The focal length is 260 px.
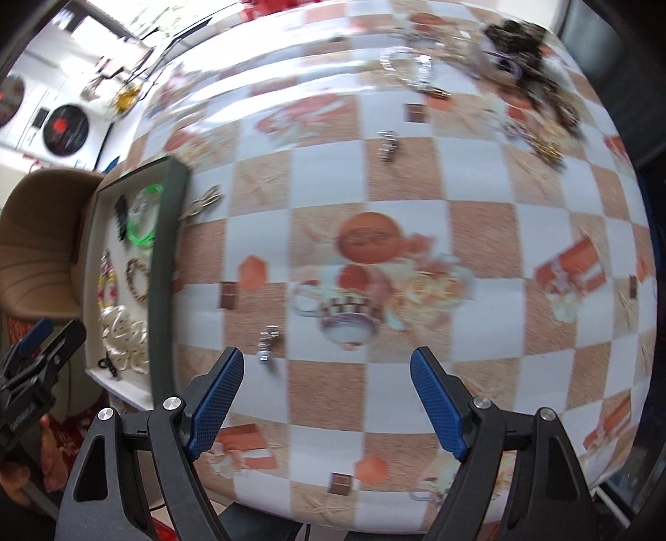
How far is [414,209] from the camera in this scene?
0.619 ft

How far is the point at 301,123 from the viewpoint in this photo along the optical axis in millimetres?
219

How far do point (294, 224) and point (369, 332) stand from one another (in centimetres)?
10.8

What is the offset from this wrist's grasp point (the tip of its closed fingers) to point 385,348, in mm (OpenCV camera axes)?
(43, 12, 58)

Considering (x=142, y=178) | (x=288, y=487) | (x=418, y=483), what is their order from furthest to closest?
(x=142, y=178), (x=288, y=487), (x=418, y=483)

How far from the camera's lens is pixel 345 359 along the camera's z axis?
0.635ft

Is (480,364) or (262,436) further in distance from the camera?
(262,436)

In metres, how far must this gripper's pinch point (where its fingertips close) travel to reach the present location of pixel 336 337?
0.068

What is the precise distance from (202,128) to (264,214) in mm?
175

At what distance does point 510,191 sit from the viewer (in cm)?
16.8

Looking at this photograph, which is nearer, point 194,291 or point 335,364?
point 335,364

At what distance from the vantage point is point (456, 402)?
2.78 inches

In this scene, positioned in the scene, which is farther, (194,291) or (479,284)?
(194,291)

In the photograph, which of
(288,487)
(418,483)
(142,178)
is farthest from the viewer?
(142,178)

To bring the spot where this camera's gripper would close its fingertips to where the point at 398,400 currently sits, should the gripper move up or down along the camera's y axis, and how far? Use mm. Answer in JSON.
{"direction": "down", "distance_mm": 54}

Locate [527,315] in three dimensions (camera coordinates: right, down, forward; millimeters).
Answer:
(162, 25, 159)

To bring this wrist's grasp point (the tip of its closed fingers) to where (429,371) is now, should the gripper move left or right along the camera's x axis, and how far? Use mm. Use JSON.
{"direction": "right", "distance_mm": 39}

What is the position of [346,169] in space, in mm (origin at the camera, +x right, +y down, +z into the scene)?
(17, -99, 204)

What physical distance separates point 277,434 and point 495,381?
0.194 m

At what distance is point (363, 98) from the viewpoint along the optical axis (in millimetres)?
205

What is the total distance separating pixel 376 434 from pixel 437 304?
0.117 meters

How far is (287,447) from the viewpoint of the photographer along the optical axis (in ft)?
0.653

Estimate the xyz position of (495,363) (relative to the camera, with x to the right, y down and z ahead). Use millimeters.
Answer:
(133, 63, 164)

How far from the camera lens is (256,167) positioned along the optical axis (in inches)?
8.95

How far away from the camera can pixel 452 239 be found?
180mm

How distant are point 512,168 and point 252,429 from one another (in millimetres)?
342

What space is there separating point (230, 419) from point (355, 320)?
0.525 ft
